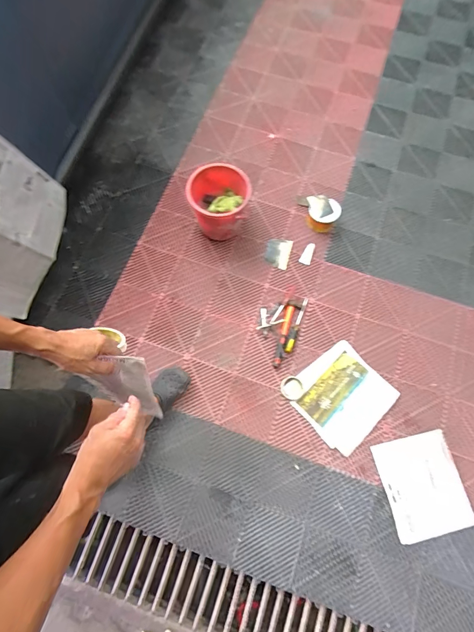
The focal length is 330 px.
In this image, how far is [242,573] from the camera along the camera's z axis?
1.075 metres

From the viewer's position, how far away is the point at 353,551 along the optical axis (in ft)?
3.642

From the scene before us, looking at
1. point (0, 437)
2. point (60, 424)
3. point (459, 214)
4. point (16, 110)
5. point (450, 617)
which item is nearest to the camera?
point (0, 437)

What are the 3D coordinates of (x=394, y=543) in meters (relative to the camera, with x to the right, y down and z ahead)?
(0.531, 0.767, 1.119)

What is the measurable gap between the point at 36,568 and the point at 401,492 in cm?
119.0

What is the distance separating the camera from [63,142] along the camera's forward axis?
177.3cm

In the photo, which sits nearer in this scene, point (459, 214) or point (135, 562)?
point (135, 562)

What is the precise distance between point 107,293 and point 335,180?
3.939ft

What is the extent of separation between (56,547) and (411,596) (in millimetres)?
1214

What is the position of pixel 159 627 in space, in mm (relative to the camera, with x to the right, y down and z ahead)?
(-244, 987, 1048)

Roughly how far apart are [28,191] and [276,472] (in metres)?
1.352

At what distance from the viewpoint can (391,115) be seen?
1766mm

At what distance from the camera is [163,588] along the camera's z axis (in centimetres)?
115.9

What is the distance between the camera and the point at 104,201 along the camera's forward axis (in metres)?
1.693

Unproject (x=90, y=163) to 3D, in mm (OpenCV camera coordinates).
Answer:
(-784, -819, 1774)

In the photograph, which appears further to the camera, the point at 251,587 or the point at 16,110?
the point at 16,110

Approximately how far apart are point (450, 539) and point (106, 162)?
2233 mm

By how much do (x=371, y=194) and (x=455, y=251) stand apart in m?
0.466

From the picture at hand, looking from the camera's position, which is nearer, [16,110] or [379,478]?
[379,478]

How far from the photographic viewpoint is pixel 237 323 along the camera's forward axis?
1.376 meters

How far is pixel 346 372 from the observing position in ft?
4.236

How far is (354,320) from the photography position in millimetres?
1379

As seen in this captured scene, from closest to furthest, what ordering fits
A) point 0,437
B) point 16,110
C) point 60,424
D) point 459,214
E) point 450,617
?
point 0,437 < point 60,424 < point 450,617 < point 459,214 < point 16,110
